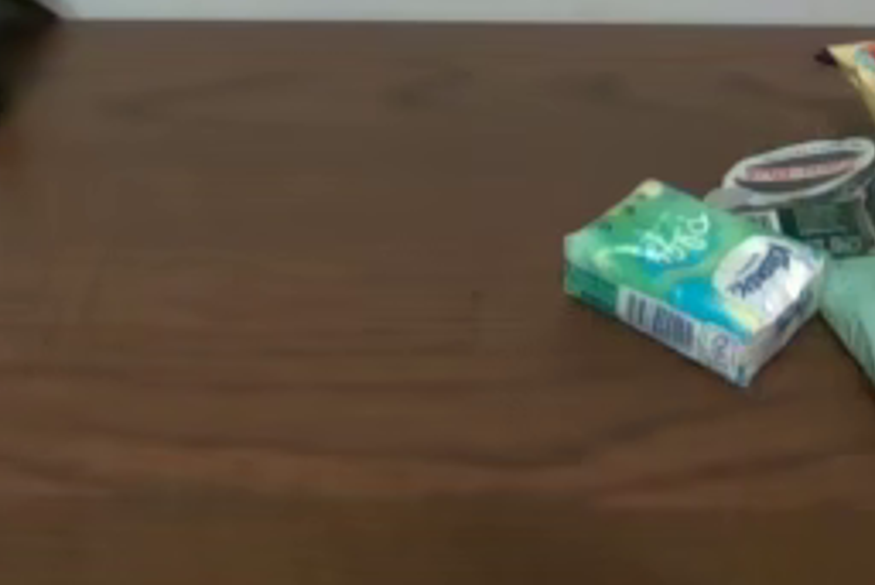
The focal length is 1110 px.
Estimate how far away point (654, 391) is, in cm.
35.9
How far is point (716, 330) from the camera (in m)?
0.356
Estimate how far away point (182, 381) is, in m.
0.363
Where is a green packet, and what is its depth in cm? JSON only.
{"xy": [709, 282], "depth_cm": 36.5}
